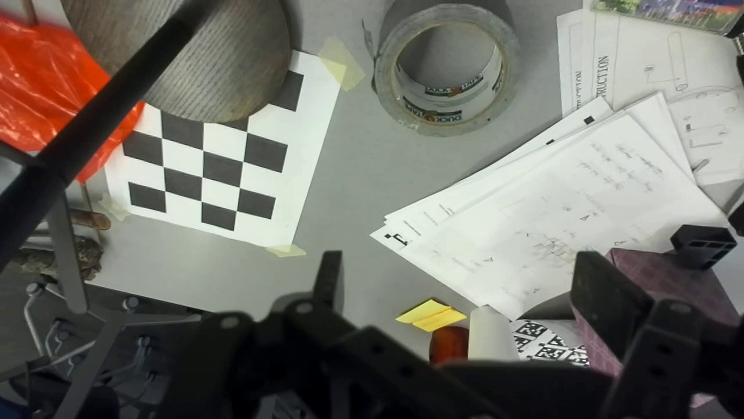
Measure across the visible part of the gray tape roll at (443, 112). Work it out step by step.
Actual span ≈ 9.8 cm
Opposite edges: (375, 68), (520, 68)
Apparent span = 520 − 375 = 145 px
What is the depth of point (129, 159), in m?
0.447
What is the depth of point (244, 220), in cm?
50.4
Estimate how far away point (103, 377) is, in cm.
237.6
